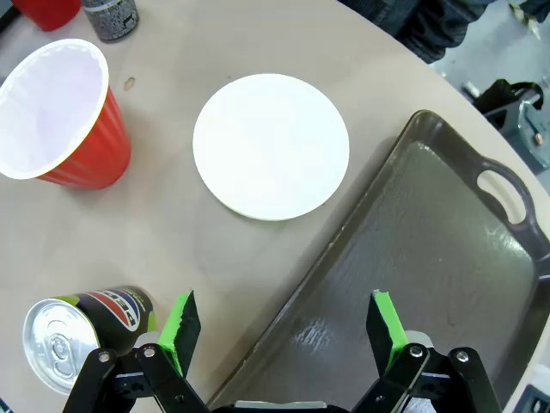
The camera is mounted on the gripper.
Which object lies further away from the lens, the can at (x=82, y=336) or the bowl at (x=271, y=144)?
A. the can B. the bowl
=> B.
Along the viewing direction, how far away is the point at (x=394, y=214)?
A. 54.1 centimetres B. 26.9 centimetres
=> B.
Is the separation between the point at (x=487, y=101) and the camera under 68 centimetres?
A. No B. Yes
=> A.
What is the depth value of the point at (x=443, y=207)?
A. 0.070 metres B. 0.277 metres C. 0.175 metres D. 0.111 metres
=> B.
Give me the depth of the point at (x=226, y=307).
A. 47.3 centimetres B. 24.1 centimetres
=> B.
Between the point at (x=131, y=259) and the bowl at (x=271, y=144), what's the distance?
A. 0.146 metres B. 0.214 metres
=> A.
